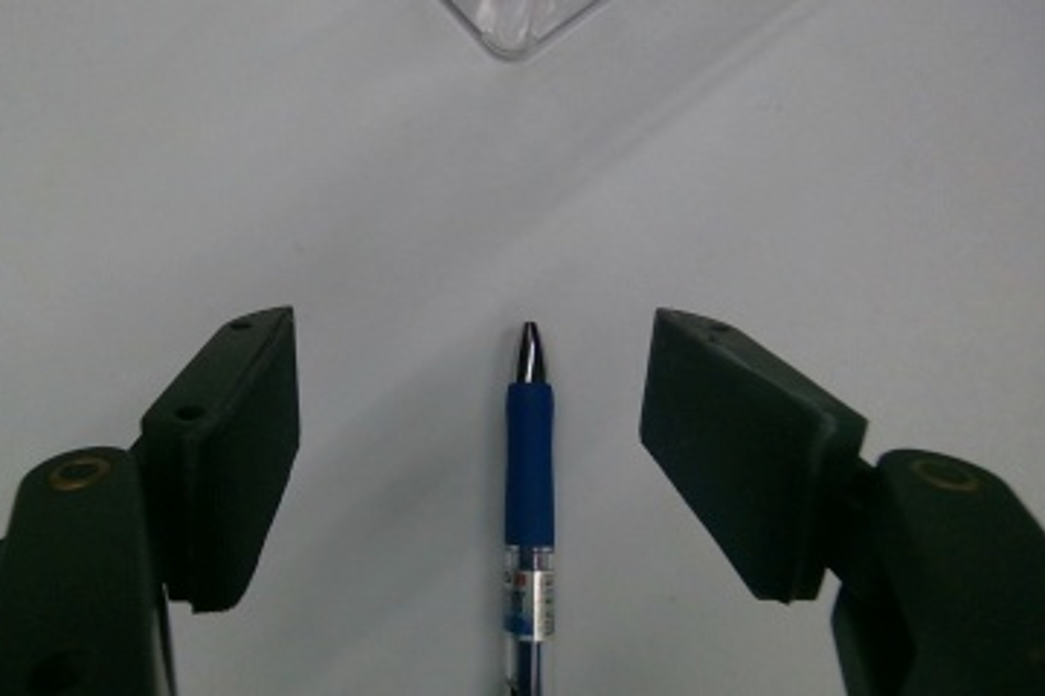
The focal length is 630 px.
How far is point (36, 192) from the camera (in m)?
0.174
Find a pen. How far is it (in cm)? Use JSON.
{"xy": [529, 398], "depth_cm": 15.1}
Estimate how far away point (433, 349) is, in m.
0.164
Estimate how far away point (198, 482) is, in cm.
6.9
